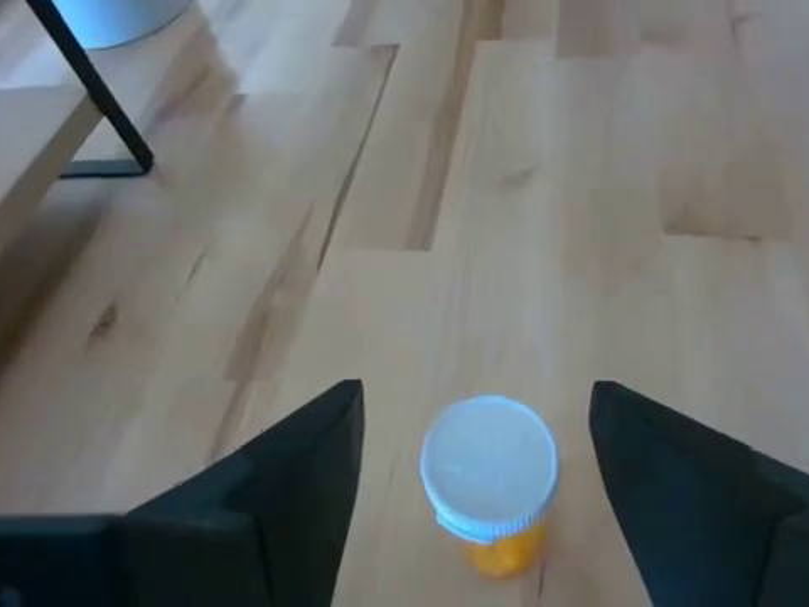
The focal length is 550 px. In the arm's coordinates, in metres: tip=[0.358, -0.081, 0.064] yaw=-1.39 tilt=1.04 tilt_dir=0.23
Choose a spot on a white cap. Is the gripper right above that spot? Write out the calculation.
White cap: pixel (486, 489)
Going straight down, the gripper lands at: (480, 409)
Gap right in the image ≈ 0.000 m
Gap up in the image ≈ -0.016 m
Image right, in the arm's axes = (cos(yaw), sin(yaw)) = (cos(-1.39), sin(-1.39)) = (0.180, -0.984)
Image up, in the arm's axes = (-sin(yaw), cos(yaw)) = (0.984, 0.180)
Move = gap right × image right + gap up × image up = 0.000 × (0.180, -0.984) + (-0.016) × (0.984, 0.180) = (-0.016, -0.003) m
New position = tip + move = (0.358, -0.081) + (-0.016, -0.003) = (0.342, -0.084) m
Length of the move = √((-0.016)² + (-0.003)²) = 0.016 m
Lined up (within 0.02 m)? 0.016 < 0.02, so yes
